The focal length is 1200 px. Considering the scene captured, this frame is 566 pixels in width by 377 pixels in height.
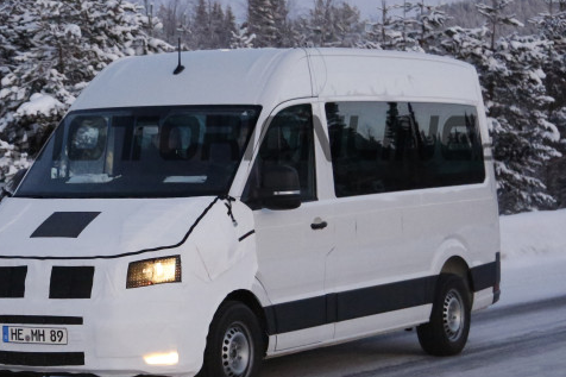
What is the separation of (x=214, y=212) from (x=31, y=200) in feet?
4.99

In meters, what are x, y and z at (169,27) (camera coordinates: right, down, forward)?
(-6.51, -9.20, 68.33)

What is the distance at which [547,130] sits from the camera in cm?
5105

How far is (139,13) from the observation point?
132 ft

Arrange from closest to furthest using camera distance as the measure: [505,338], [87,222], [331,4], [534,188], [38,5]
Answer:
1. [87,222]
2. [505,338]
3. [38,5]
4. [534,188]
5. [331,4]

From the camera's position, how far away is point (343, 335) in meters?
9.97

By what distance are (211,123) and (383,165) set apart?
6.45 ft

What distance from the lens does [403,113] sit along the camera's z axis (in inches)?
434

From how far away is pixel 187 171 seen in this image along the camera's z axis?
9.04 meters

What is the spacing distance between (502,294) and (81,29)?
67.0 ft

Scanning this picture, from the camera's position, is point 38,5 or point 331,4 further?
point 331,4

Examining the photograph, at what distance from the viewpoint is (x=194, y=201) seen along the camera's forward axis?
8.62 meters

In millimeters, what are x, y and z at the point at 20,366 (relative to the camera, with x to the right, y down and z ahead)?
(-1813, 1235, 8167)

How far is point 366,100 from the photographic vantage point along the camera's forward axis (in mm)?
10509

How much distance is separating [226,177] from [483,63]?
130 ft

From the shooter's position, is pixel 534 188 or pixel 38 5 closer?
pixel 38 5

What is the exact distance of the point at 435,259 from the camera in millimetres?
11212

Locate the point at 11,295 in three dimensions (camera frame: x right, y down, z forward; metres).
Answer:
(-1.89, 0.74, 8.20)

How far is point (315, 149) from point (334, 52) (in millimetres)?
1054

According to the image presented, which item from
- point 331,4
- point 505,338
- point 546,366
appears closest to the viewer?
point 546,366

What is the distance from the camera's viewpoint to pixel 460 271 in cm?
1172

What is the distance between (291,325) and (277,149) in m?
1.38

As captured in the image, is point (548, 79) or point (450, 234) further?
point (548, 79)
